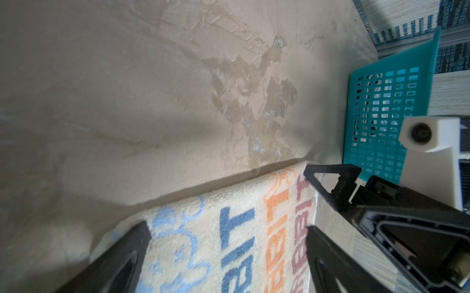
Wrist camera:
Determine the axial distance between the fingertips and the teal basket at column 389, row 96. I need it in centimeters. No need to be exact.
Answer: Roughly 21 cm.
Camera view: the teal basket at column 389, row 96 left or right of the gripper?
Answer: Right, that's it.
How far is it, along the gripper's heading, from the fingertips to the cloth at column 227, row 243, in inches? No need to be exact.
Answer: It's 1 in.
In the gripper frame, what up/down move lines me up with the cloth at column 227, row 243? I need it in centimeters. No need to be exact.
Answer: Move the gripper 5 cm down.
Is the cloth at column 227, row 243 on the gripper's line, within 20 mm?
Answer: nope
